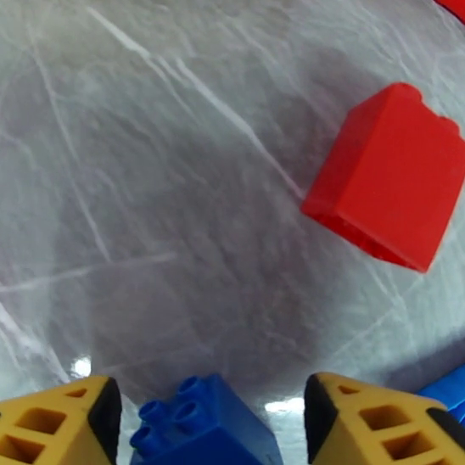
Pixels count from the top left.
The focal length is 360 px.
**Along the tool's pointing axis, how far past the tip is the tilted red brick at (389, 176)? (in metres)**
around 0.014 m

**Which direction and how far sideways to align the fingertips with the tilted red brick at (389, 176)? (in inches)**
1.6 in to the right

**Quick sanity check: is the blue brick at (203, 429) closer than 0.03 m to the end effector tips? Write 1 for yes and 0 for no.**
1

